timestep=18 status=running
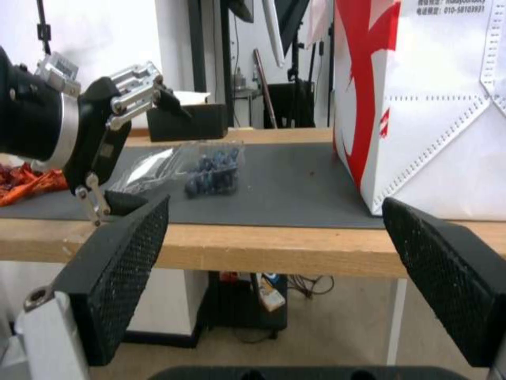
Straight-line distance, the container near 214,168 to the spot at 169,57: 718 mm.
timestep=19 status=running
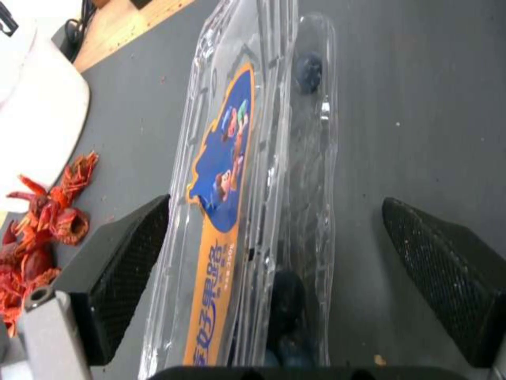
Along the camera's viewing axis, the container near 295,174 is 167 mm out.
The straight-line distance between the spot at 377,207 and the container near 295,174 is 52 mm.
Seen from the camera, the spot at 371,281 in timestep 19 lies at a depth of 125 mm.
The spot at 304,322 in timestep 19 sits 127 mm from the camera.
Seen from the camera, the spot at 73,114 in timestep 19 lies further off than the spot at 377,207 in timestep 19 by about 232 mm.
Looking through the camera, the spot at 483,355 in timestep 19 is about 69 mm away.
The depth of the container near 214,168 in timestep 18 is 357 mm.
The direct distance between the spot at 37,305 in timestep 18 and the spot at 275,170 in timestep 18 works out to 410 mm.
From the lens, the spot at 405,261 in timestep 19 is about 103 mm away.
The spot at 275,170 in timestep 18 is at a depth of 459 mm.
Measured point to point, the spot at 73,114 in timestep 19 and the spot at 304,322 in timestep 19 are 396 mm apart.
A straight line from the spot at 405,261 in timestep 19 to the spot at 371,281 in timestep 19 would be 25 mm long.
